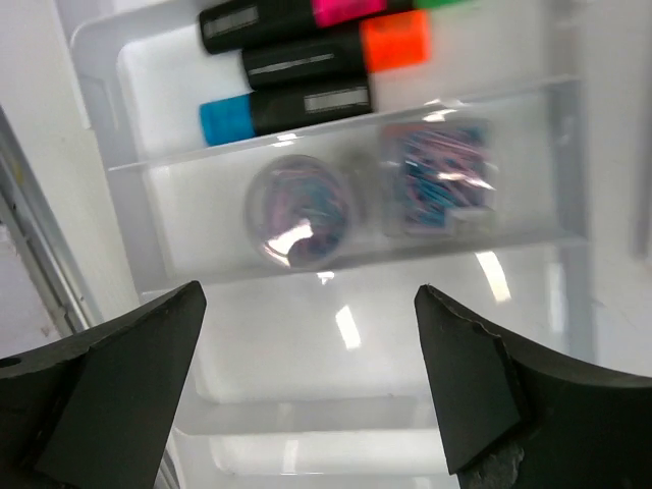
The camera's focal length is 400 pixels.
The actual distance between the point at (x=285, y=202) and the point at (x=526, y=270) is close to fifteen centimetres.
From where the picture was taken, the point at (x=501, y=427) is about eight centimetres away.
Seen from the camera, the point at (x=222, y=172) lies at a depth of twenty-seven centimetres.
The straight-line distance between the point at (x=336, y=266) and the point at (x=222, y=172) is ten centimetres.
